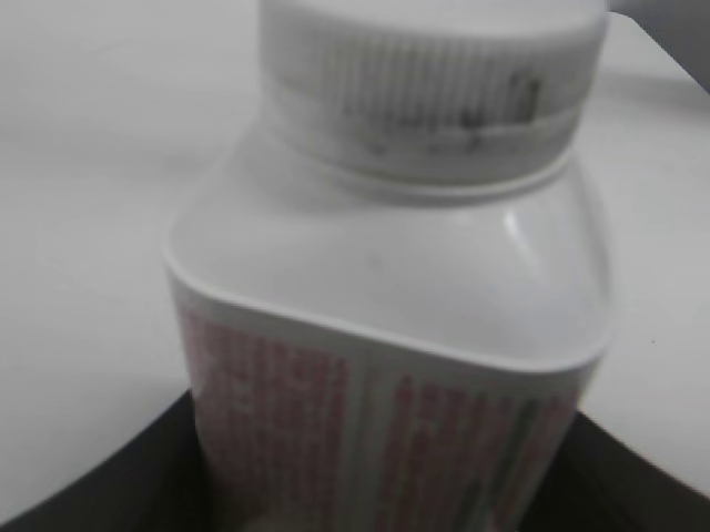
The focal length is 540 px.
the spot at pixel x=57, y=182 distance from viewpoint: 216mm
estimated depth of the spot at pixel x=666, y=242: 213mm
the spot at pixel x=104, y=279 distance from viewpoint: 176mm
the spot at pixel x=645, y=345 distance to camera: 169mm
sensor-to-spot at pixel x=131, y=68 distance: 309mm
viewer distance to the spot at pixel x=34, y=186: 213mm
